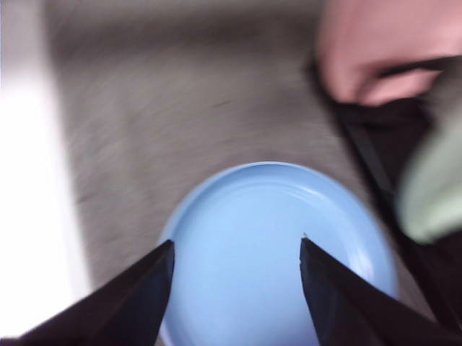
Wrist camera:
**Question:** Gripper pointing at the blue plate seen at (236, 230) with under 4 centimetres of offset from its axis? Write 1 for yes and 0 for no.
**Answer:** 0

**Question:** How far ahead of the fingertips, in the direction they point, is the blue plate?
**Answer:** roughly 14.0 centimetres

